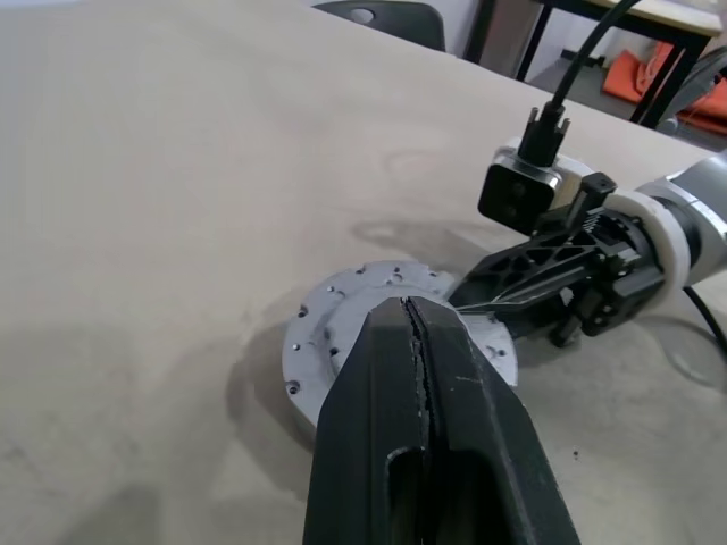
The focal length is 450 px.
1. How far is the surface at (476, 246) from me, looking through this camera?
29.6 cm
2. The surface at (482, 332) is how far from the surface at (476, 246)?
13.3 cm
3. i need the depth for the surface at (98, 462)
16.1 cm
